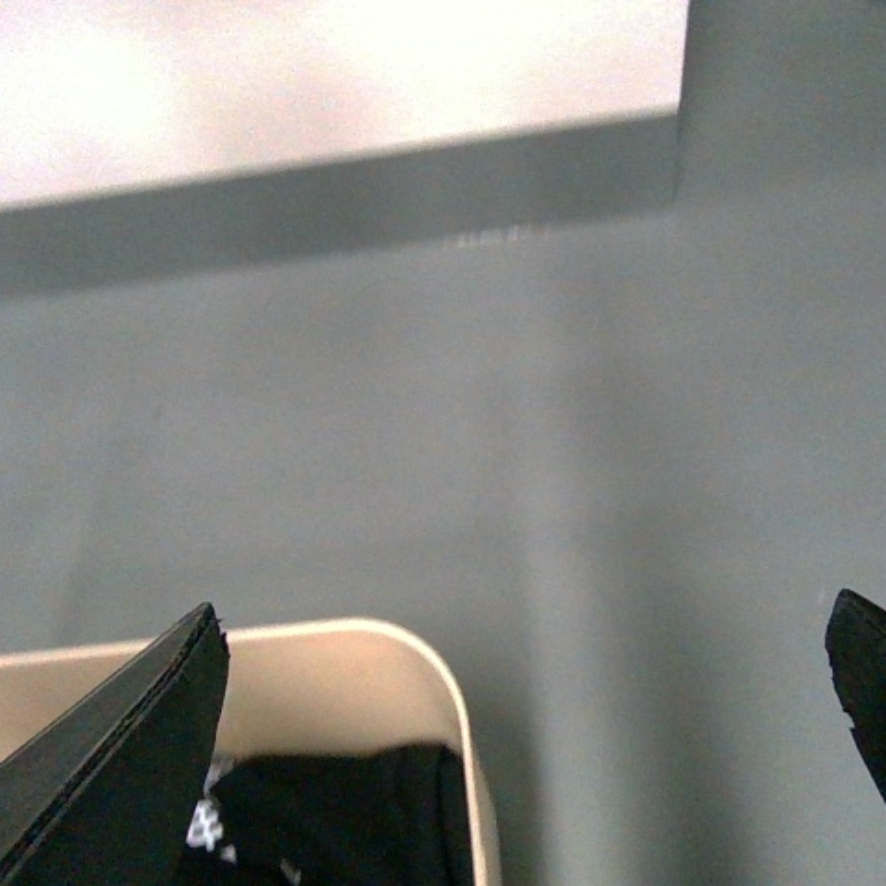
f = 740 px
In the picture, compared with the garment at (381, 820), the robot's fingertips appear higher.
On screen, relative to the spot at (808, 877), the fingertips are higher.
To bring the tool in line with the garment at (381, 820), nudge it left.
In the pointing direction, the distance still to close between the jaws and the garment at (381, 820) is 18.5 centimeters.
